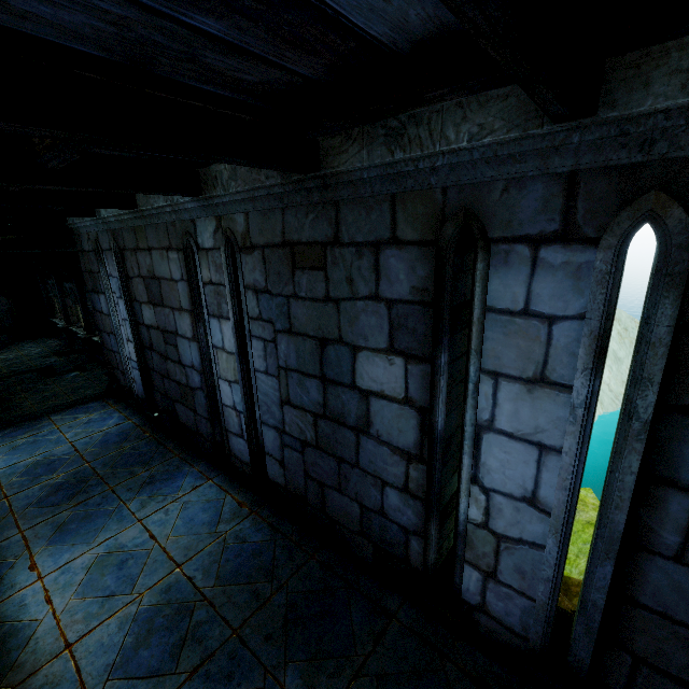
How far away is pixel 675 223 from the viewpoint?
5.58 ft

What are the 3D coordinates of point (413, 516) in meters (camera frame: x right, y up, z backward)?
(0.67, -1.66, -3.33)

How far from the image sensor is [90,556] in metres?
4.20

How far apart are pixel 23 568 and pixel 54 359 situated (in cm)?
1385

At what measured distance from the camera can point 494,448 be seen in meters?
2.62

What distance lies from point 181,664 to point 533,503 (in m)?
3.36

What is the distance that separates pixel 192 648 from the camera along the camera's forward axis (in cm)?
320

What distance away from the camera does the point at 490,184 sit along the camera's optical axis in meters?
2.19

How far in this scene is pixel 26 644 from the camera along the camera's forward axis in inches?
129

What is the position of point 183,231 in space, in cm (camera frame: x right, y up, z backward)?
(-221, 155, -473)

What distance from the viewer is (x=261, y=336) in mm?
4195

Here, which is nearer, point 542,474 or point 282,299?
point 542,474

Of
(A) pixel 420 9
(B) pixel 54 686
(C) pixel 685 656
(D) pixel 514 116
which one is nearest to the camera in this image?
(A) pixel 420 9

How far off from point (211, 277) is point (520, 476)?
4111 mm

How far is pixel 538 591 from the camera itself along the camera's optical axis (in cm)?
267

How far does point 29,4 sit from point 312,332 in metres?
2.72

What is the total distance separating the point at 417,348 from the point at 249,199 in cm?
237

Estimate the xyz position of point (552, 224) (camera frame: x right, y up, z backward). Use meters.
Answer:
(1.23, 0.71, -2.03)

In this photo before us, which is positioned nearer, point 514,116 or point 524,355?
point 514,116

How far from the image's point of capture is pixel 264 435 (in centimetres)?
472

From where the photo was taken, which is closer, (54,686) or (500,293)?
(500,293)

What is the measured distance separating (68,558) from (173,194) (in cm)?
450

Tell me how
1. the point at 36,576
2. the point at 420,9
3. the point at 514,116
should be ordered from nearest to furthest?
1. the point at 420,9
2. the point at 514,116
3. the point at 36,576
